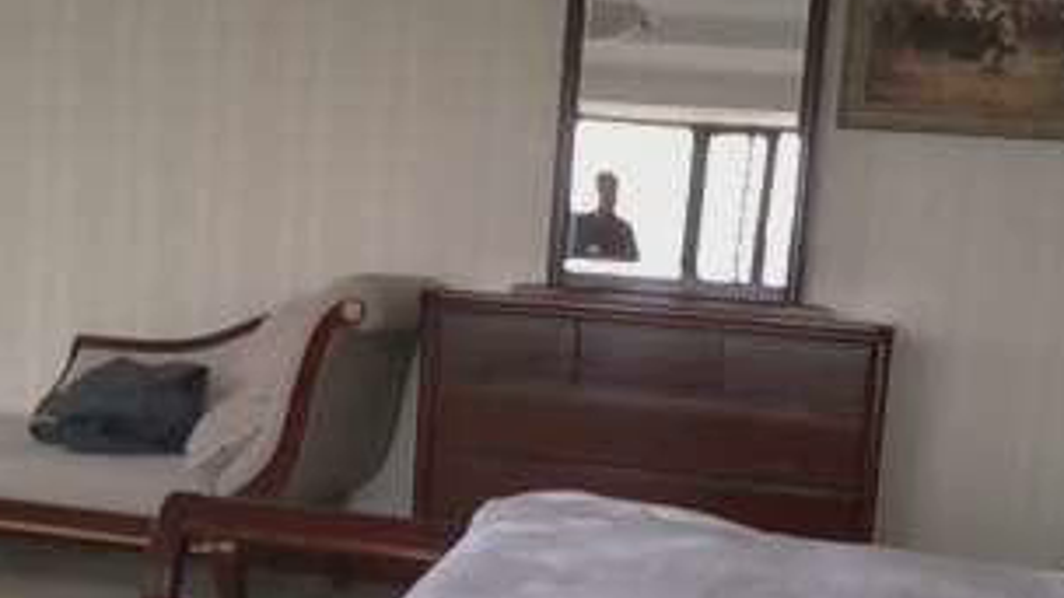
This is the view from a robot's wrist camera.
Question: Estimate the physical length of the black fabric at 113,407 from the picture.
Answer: 0.43 m.

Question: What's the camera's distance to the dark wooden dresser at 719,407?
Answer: 3.36 m.

